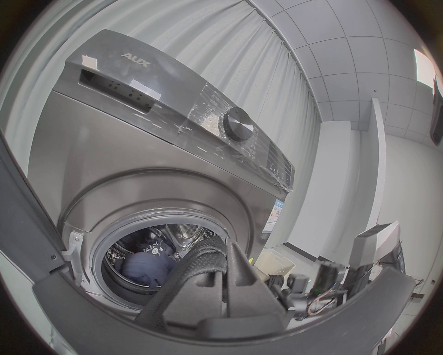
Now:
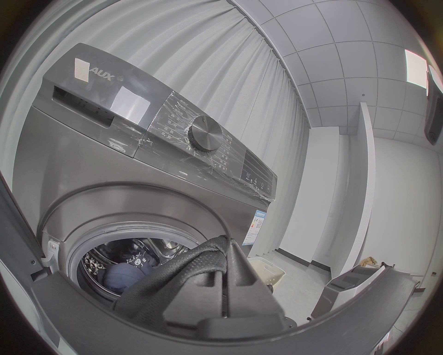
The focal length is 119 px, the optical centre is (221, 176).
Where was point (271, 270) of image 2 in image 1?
[281, 262]
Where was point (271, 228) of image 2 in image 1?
[281, 221]
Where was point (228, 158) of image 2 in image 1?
[255, 148]
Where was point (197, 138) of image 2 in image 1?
[233, 128]
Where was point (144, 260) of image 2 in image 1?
[161, 249]
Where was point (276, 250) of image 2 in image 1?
[284, 244]
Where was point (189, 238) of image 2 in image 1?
[218, 224]
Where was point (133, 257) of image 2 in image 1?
[149, 246]
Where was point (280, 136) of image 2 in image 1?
[292, 129]
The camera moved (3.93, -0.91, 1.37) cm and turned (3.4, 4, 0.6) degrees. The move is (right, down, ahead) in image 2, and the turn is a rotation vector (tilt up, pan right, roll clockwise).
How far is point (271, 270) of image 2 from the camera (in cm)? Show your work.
Same point in image 1: (281, 262)
Lens distortion: too large to triangulate
Depth by eye: about 69.8 cm
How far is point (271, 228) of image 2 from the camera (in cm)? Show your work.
Same point in image 1: (281, 221)
Lens distortion: too large to triangulate
Depth by eye: about 157.9 cm
